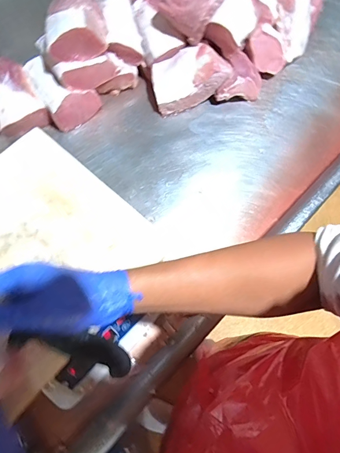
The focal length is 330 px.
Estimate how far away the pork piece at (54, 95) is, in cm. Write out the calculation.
Edges: (38, 55), (79, 126)
True span ≈ 18.6 cm
Apparent span = √((79 − 38)² + (126 − 55)²) = 82 px
Depth = focal length × true span ÷ apparent span = 330 × 18.6 ÷ 82 = 74.9 cm
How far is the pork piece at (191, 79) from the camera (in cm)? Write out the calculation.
Edges: (156, 105), (231, 66)
True span ≈ 19.4 cm
Apparent span = √((231 − 156)² + (105 − 66)²) = 85 px
Depth = focal length × true span ÷ apparent span = 330 × 19.4 ÷ 85 = 75.3 cm
